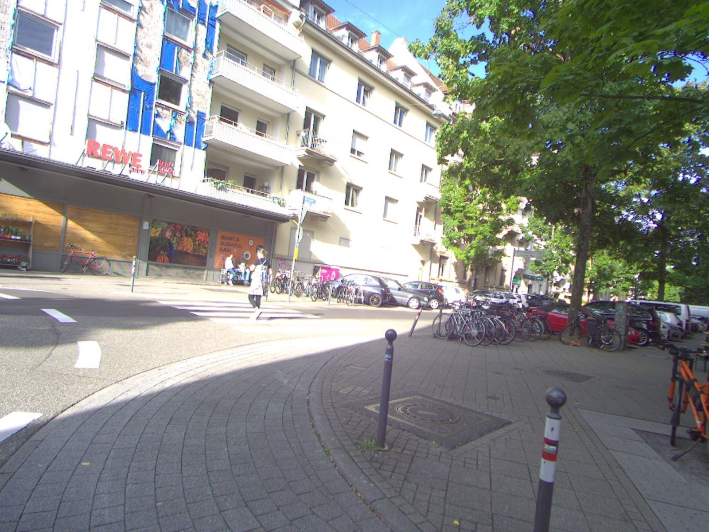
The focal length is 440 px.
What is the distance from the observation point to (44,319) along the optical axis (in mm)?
7736

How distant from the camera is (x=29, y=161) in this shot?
47.4ft

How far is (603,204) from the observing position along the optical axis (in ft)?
49.3

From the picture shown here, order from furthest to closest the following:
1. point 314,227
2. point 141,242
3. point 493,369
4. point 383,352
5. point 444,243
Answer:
point 444,243, point 314,227, point 141,242, point 383,352, point 493,369

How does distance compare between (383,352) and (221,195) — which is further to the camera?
(221,195)

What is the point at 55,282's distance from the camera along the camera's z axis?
13300 millimetres

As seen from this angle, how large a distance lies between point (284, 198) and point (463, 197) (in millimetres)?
11762

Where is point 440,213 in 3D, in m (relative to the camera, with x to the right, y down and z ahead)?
(7.14, -4.20, 36.04)

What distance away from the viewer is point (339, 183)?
27221mm

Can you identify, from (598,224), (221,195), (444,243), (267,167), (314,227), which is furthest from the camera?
(444,243)

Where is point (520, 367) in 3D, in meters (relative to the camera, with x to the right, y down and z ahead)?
(3.15, 1.85, 8.16)

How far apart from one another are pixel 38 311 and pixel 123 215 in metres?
10.9

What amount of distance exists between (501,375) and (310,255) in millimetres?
19475

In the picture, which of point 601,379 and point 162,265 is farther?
point 162,265

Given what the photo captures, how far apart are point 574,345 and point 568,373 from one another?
5581 mm

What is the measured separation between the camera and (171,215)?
773 inches

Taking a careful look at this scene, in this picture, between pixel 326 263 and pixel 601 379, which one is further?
pixel 326 263

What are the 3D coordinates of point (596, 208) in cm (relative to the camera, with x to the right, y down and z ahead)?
(863, -198, 1533)

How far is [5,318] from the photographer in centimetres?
733

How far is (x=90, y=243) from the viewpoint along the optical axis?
1740cm

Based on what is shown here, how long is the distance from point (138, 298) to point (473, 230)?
21.4m

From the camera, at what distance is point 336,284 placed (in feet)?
70.8

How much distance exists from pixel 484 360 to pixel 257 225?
54.9ft
